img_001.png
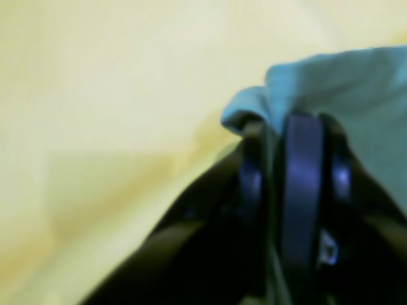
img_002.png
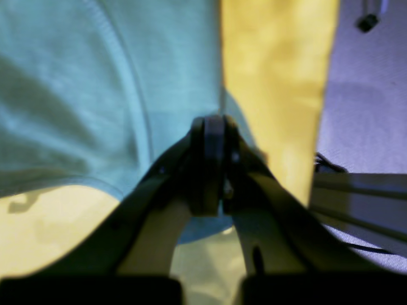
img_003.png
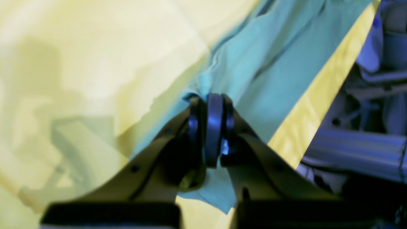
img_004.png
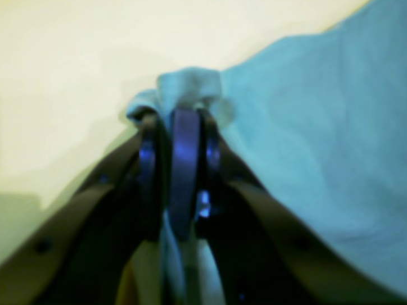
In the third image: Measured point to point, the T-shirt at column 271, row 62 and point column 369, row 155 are 0.25 metres apart.
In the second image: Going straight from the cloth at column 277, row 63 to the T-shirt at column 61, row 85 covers 0.15 metres.
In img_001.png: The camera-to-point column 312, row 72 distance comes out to 0.17 metres.
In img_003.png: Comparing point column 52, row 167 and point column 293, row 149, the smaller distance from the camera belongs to point column 52, row 167.
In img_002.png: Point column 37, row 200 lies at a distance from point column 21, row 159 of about 0.03 metres.
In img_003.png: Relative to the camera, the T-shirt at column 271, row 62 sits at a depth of 0.26 metres.
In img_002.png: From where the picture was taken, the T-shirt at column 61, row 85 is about 0.16 metres away.
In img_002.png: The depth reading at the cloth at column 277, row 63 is 0.17 metres.
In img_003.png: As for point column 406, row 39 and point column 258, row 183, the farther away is point column 406, row 39.
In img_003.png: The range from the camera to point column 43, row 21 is 0.15 metres.
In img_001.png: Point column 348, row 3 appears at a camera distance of 0.19 metres.
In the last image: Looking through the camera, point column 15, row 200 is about 0.11 metres away.
